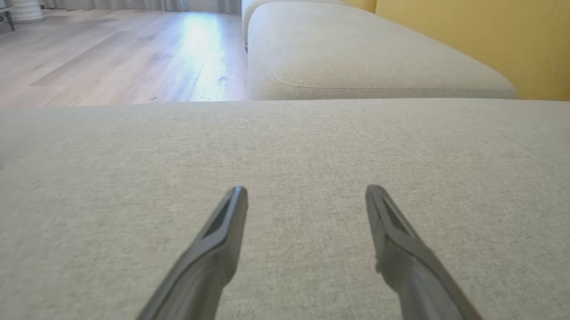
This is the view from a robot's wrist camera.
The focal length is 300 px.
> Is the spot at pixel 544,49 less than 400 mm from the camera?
No.
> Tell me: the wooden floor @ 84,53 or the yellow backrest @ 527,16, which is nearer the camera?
Looks like the yellow backrest.
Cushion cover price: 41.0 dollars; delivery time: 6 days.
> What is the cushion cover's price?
41.0 dollars
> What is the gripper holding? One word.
Nothing
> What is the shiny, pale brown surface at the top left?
It is a wooden floor.
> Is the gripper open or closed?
The gripper is open.
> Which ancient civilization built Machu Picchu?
Machu Picchu was built by the Inca.
